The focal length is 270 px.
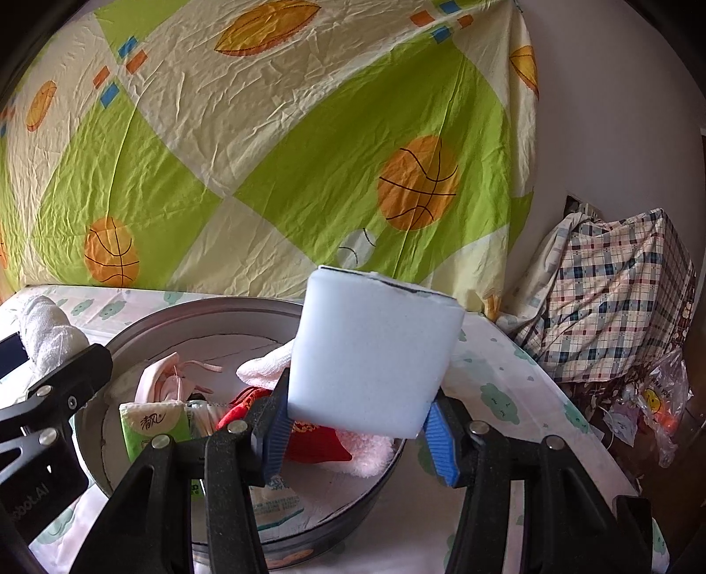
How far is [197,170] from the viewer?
31.5cm

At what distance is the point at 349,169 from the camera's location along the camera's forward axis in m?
0.378

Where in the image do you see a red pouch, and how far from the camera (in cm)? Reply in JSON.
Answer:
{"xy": [317, 446], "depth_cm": 15.5}

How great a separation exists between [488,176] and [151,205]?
0.553 m

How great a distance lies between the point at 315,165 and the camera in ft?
1.200

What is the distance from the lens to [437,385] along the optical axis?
91mm

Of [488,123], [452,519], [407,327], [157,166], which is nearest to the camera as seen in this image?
[407,327]

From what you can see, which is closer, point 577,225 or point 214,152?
point 214,152

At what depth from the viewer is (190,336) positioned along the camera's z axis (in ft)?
0.902

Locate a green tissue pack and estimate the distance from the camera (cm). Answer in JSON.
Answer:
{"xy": [150, 428], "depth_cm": 12.1}

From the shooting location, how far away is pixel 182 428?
136 mm

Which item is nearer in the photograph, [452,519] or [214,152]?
[452,519]

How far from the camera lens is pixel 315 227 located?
414 mm

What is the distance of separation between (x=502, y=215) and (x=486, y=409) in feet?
1.044

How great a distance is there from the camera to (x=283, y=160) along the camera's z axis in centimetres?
34.5

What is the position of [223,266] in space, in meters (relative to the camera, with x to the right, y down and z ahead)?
(-0.225, -0.065, 0.417)

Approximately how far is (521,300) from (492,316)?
8.7cm

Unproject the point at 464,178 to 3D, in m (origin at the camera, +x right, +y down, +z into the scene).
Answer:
(0.182, -0.211, 0.394)

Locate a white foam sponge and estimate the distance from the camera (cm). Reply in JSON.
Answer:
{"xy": [370, 353], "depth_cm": 8.8}

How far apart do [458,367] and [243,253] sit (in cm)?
37.2
